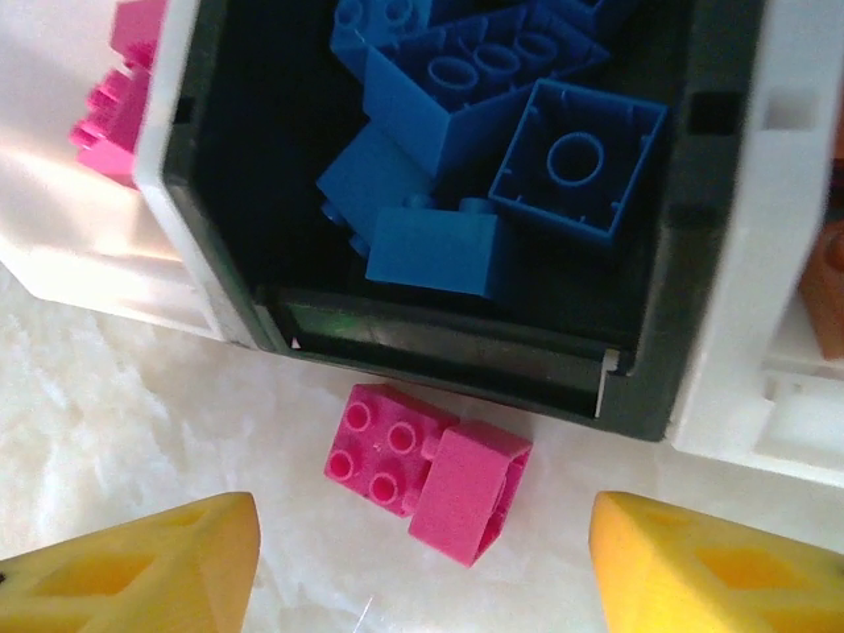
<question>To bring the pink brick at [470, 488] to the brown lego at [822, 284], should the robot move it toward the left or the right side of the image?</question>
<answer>right</answer>
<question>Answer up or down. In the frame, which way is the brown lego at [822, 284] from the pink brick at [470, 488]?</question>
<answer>up</answer>
